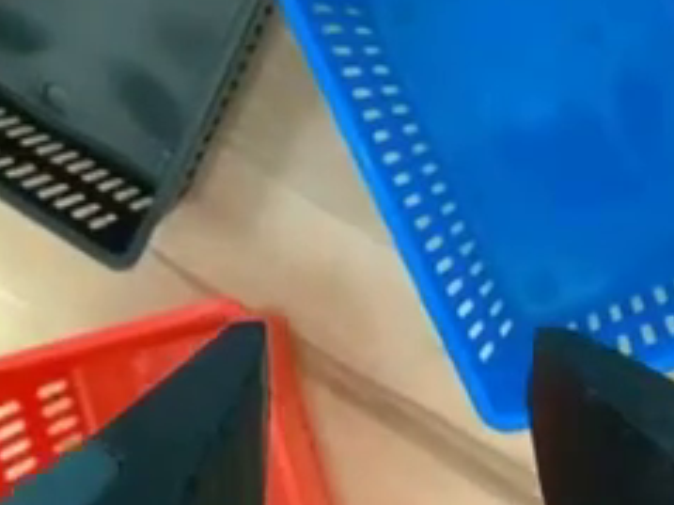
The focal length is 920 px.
<question>Taking depth into account, what's the distance between the blue basket near x=585, y=108 and point x=370, y=122 in mm? Reply in plain English.</question>
<answer>Just about 75 millimetres.</answer>
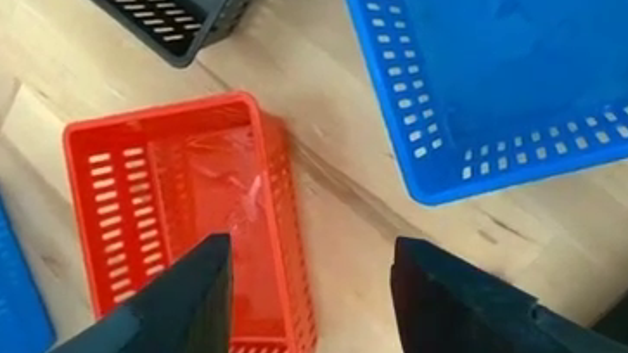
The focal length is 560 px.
<question>Taking depth into account, what's the distance between point x=431, y=184 and point x=246, y=312 in mm? Reply in plain English.</question>
<answer>Just about 151 millimetres.</answer>
